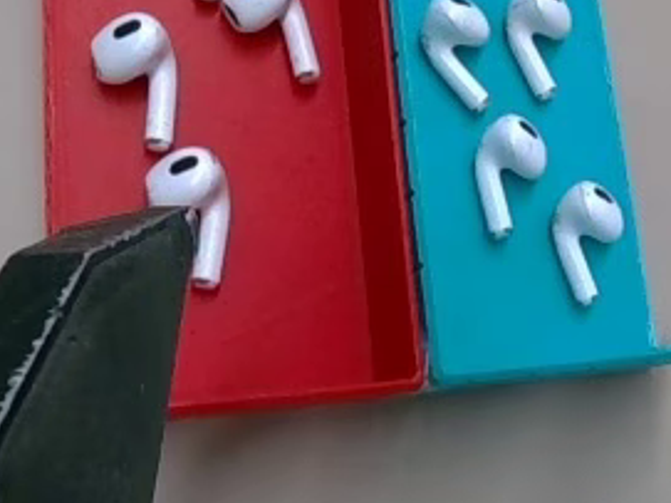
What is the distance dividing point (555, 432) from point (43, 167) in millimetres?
131

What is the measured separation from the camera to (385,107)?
0.700 feet

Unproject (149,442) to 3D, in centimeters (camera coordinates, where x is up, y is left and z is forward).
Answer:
(-1.7, 1.6, 9.1)

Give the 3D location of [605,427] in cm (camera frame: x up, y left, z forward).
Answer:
(-4.2, -6.5, 23.3)

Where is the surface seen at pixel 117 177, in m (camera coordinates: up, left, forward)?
(0.017, 0.047, 0.221)

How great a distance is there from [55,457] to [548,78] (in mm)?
200

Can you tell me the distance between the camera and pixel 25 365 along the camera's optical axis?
6.8 cm

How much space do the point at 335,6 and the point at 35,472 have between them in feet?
0.625

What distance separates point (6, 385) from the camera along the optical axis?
0.067 m

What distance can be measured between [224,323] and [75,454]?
0.147m

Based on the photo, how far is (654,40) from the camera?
0.865 feet

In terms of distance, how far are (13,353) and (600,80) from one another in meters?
0.214

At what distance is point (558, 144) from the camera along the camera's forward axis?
248 mm

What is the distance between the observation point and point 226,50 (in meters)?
0.233

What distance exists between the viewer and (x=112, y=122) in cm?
22.4

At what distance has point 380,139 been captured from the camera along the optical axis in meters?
0.218

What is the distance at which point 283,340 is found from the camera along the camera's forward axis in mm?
222
